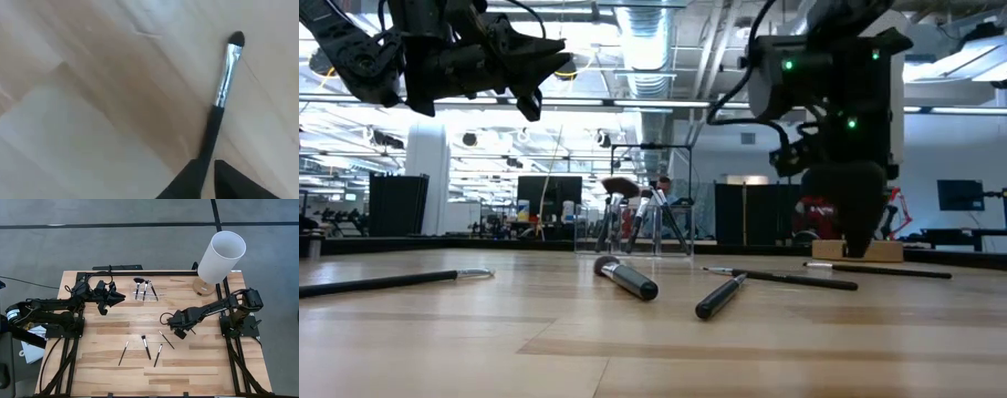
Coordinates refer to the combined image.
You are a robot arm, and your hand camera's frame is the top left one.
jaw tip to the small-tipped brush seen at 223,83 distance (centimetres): 4.3
